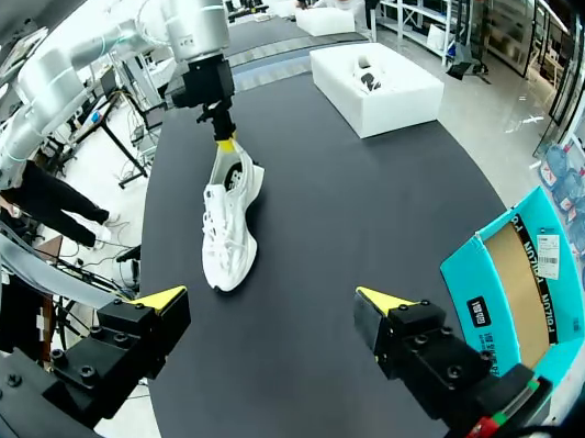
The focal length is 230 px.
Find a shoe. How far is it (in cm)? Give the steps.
Position in the image: (229, 247)
Edge pixels: (223, 291), (238, 142)
Size in pixels = sqrt((238 - 223)^2 + (291 - 142)^2) = 150 px
Physical size: about 28.6 cm
Depth = focal length * physical size / size in pixels = 230 * 28.6 / 150 = 43.9 cm
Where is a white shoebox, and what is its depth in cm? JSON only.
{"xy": [407, 97], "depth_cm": 48.8}
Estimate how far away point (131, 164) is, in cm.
220.9
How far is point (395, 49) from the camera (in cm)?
255.6
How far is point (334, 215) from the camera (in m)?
0.492
